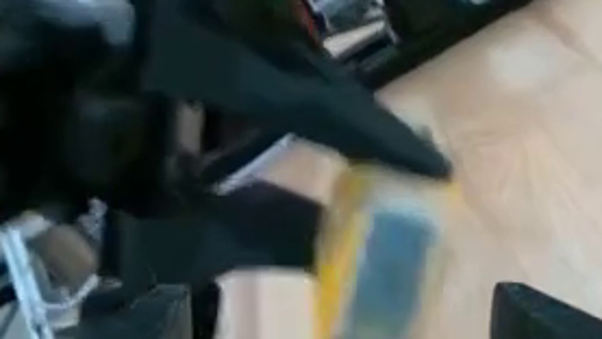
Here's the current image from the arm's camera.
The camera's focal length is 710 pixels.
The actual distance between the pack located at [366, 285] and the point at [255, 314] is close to 29.2 centimeters.
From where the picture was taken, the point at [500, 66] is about 51.1 centimeters away.
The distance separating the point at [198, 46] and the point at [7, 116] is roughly 4.9 centimeters.
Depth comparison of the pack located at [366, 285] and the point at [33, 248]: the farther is the point at [33, 248].
